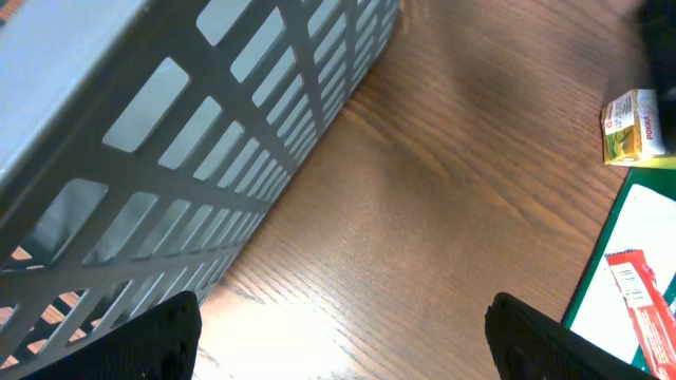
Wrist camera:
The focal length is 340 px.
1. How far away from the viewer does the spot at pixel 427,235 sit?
304 millimeters
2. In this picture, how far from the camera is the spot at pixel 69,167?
88 millimeters
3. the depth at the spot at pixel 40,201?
86 millimeters
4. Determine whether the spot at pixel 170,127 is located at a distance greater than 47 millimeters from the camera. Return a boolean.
true
